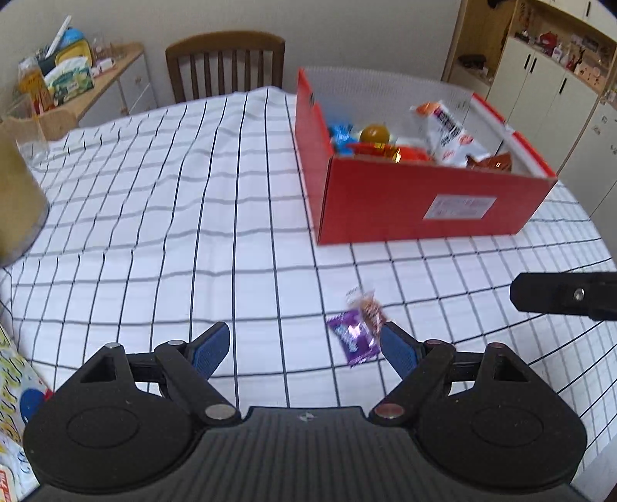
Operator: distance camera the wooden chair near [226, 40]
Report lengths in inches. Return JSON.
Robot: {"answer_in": 30.5}
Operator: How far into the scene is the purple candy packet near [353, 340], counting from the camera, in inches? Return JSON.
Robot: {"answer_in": 8.8}
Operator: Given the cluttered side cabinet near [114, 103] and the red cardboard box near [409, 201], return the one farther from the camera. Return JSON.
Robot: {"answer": "cluttered side cabinet"}
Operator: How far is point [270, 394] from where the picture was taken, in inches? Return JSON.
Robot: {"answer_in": 7.8}
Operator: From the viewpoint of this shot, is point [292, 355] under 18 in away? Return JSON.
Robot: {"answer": true}
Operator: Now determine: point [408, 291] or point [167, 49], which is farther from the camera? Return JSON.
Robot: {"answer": "point [167, 49]"}
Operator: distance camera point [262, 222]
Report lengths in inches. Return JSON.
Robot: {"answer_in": 11.5}
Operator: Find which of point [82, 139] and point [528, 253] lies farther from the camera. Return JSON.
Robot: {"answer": "point [82, 139]"}
